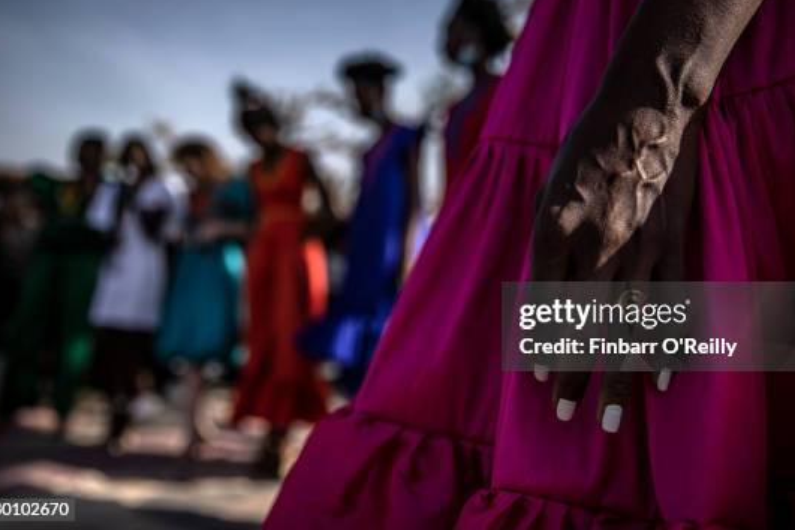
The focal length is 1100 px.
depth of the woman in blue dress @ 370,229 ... 459.7 cm
